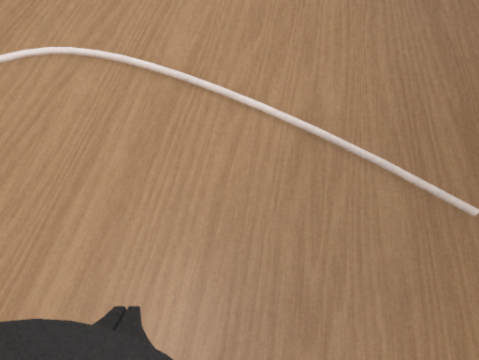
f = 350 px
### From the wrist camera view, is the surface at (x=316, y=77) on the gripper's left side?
nope

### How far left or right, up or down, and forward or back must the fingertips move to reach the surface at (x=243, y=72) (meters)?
right: 0.049 m; up: 0.089 m; forward: 0.180 m

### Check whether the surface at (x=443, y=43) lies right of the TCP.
yep

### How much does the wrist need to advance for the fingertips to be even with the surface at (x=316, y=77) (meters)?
about 0.183 m

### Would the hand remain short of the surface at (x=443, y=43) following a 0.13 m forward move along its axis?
yep

